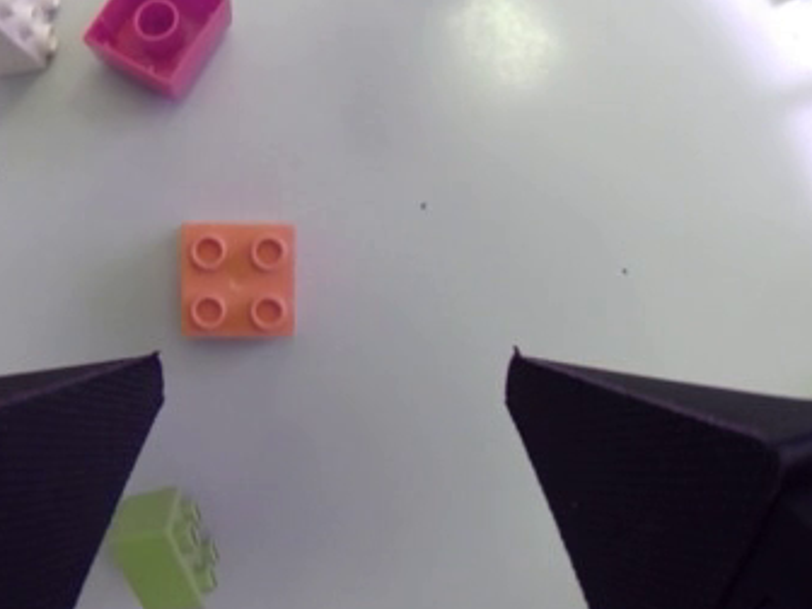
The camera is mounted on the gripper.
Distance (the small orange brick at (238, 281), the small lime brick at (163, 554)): 8.1 cm.
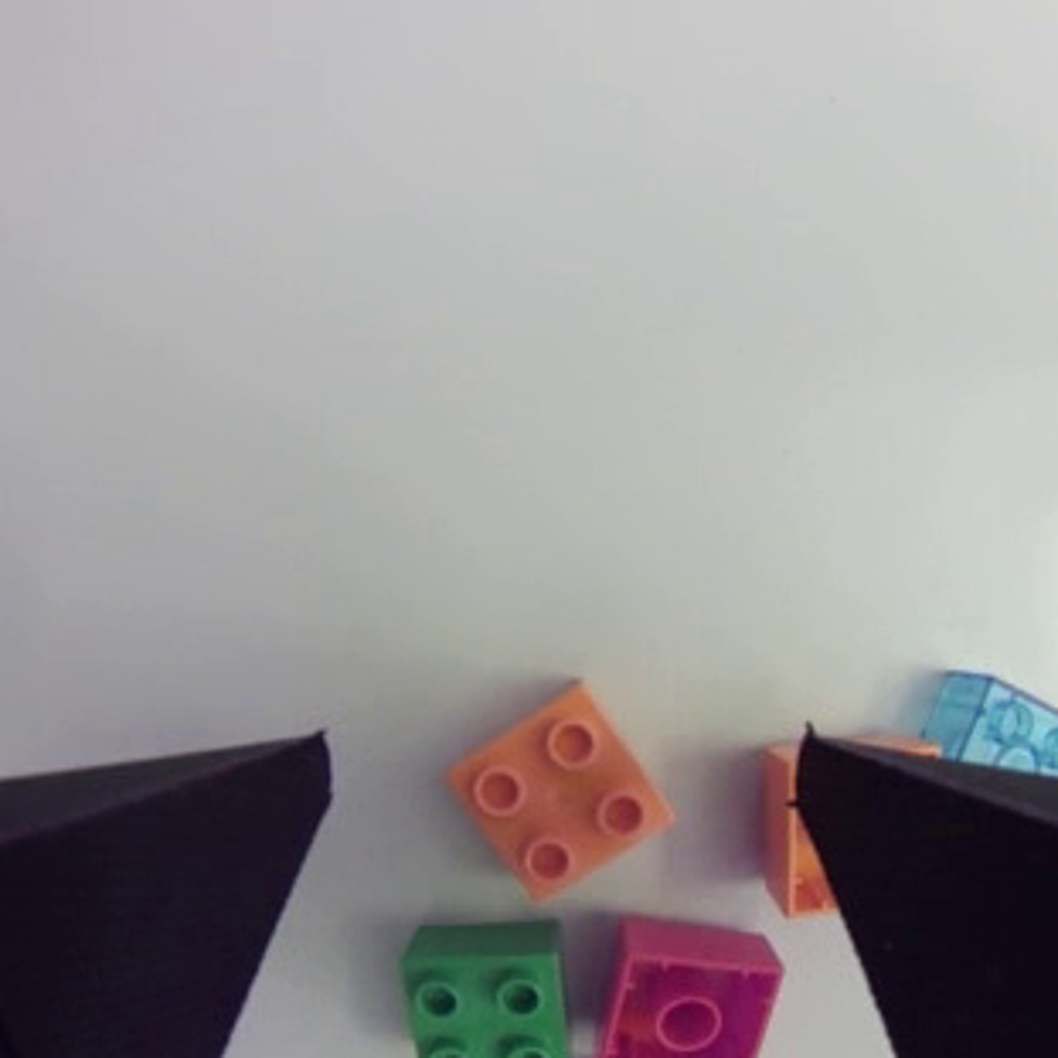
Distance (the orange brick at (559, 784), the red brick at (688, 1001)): 5.3 cm.
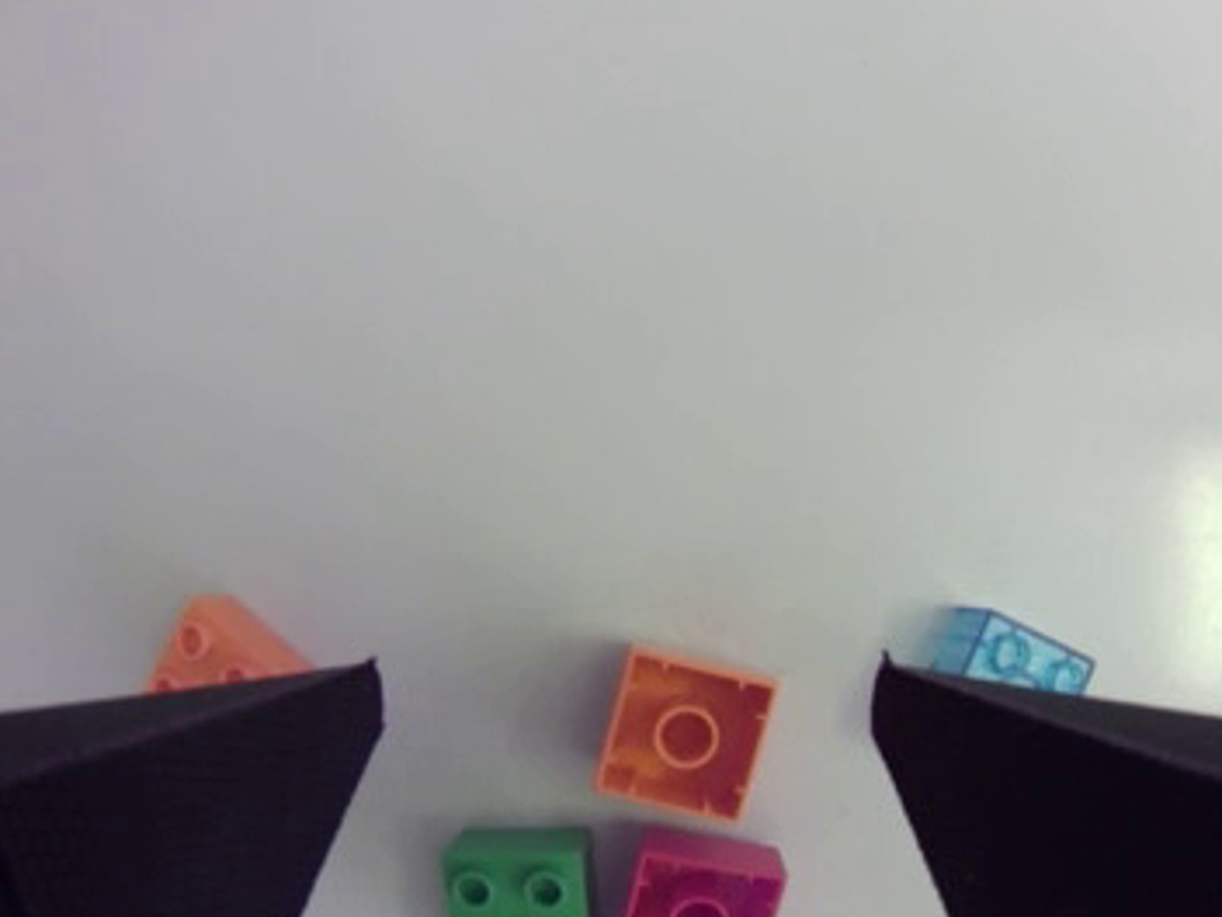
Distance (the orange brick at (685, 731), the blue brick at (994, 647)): 6.9 cm.
